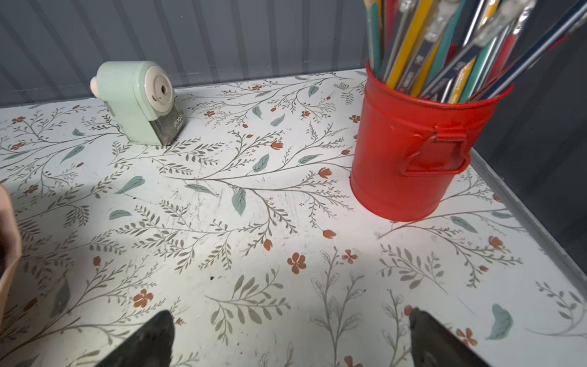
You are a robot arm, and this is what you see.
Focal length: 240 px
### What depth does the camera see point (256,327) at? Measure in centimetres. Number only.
17.5

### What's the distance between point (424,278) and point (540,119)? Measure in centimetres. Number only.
23.8

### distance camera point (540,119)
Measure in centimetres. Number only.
27.4

